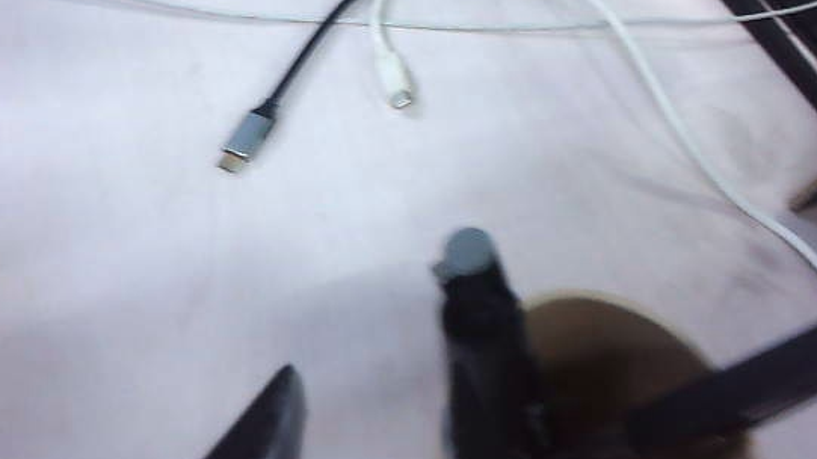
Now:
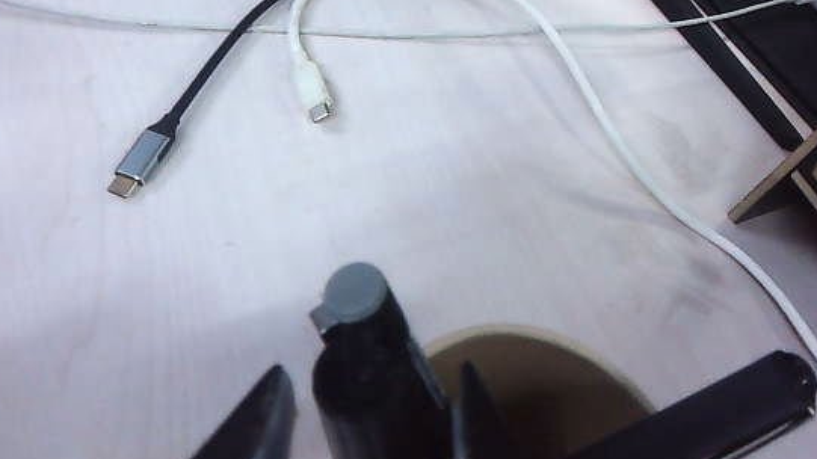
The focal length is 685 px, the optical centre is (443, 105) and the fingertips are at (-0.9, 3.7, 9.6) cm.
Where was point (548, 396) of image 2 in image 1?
[620, 358]
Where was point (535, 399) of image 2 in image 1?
[606, 361]
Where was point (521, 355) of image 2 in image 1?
[597, 319]
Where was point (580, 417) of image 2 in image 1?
[645, 380]
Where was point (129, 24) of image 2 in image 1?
[230, 16]
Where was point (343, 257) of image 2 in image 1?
[423, 231]
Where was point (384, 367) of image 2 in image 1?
[499, 310]
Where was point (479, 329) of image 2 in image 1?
[561, 293]
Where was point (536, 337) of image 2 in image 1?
[613, 303]
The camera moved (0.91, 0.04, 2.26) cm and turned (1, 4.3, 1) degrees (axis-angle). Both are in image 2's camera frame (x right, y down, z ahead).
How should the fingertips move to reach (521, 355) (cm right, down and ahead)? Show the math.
Match in image 1: (597, 319)
Lens distortion: small
Corrected for the turn = (597, 319) rotated by (-1, -4.3, -1) degrees = (548, 327)
Shift in y = 327 - 355 = -28 px
Pixels from centre = 327 - 105 = 222 px
Depth = (focal length * move down - pixels from centre * move ahead) / shift = (685 * 0.04 - 222 * 2.26) / (-28) = (27.4 - 501.72) / (-28) = -474.32 / (-28) = 16.9 cm
Right of the camera = (x - centre x) * depth / focal length = (521 - 443) * 16.9 / 685 = 1.9 cm
Down from the camera = (y - centre y) * depth / focal length = (355 - 105) * 16.9 / 685 = 6.2 cm
From the fingertips = (right, down, depth) - fingertips = (1.9, 6.2, 16.9) - (-0.9, 3.7, 9.6) = (2.8, 2.5, 7.3) cm
Would the fingertips close on that exact spot? no
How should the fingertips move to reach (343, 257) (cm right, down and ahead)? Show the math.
Match in image 1: (423, 231)
Lens distortion: small
Corrected for the turn = (423, 231) rotated by (-1, -4.3, -1) degrees = (374, 245)
Shift in x = 374 - 343 = 31 px
Pixels from centre = 374 - 443 = -69 px
Depth = (focal length * move right - pixels from centre * move ahead) / shift = (685 * 0.91 - (-69) * 2.26) / 31 = (623.35 - (-155.94)) / 31 = 779.29 / 31 = 25.1 cm
Right of the camera = (x - centre x) * depth / focal length = (343 - 443) * 25.1 / 685 = -3.7 cm
Down from the camera = (y - centre y) * depth / focal length = (257 - 105) * 25.1 / 685 = 5.6 cm
From the fingertips = (right, down, depth) - fingertips = (-3.7, 5.6, 25.1) - (-0.9, 3.7, 9.6) = (-2.8, 1.9, 15.5) cm
Would the fingertips close on that exact spot? no
